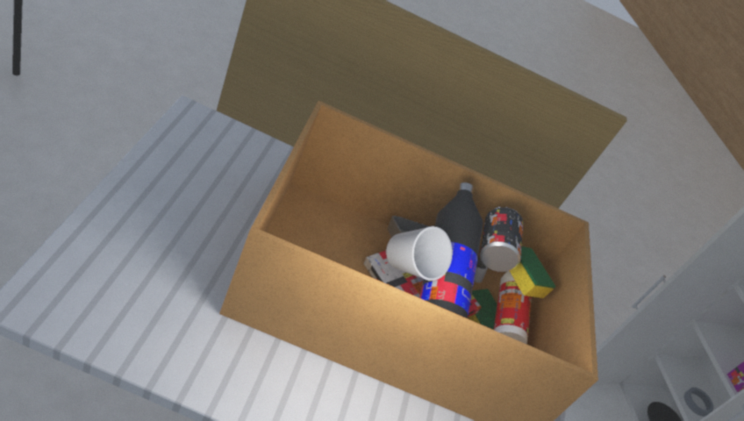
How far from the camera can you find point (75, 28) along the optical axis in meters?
2.905

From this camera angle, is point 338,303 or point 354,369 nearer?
point 338,303

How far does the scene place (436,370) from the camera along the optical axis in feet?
3.813

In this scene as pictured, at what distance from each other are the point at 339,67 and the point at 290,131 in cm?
26.9

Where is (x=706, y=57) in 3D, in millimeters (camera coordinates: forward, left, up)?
(4800, -2342, 1071)

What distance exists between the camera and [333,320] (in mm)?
1136

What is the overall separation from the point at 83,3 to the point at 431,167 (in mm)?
2328

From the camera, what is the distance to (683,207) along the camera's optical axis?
3746mm

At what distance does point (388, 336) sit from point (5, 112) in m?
1.941

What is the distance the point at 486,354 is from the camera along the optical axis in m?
1.111

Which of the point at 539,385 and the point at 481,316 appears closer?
the point at 539,385

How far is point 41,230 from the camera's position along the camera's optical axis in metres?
2.152

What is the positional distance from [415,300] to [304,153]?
1.594 feet

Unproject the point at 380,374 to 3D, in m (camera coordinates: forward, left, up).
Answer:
(1.201, -0.015, -0.288)

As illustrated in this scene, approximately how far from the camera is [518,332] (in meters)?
1.295

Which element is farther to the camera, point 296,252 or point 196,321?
point 196,321

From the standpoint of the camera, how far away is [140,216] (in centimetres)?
127.6
